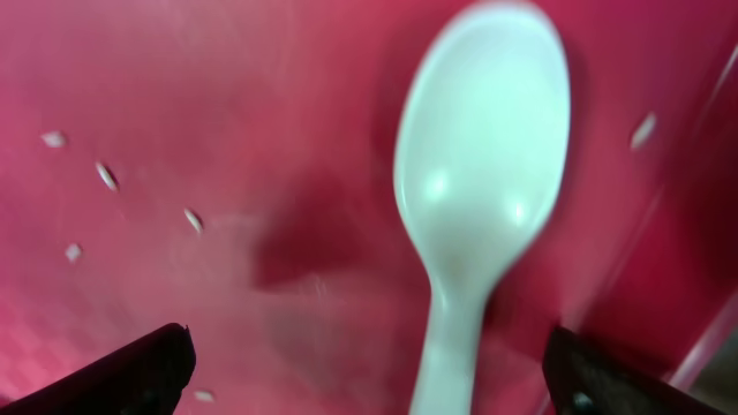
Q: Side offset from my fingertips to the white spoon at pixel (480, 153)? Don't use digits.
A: Twenty-three millimetres to the right
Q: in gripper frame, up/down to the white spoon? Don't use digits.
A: Fifty millimetres up
